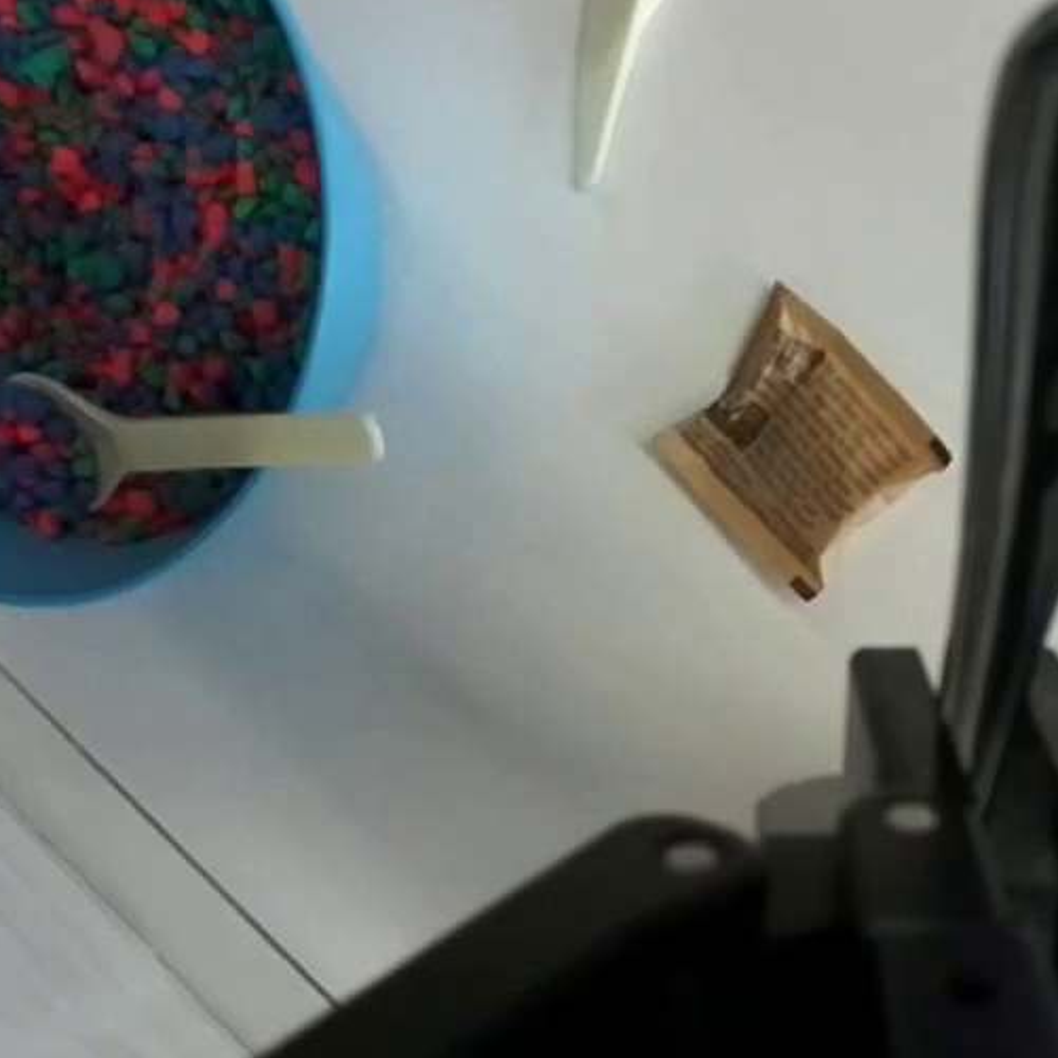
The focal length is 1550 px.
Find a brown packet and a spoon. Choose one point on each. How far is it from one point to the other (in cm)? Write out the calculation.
Brown packet: pixel (803, 450), depth ≈ 35.2 cm
Spoon: pixel (146, 444), depth ≈ 35.4 cm
Offset in the image plane ≈ 15.0 cm
Depth offset = 35.4 - 35.2 = 0.2 cm
Distance = sqrt(offset in the image plane^2 + depth offset^2) = sqrt(15.0^2 + 0.2^2) = 15.0 cm
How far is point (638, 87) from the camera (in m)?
0.363
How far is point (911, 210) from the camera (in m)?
0.342
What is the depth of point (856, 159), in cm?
34.6
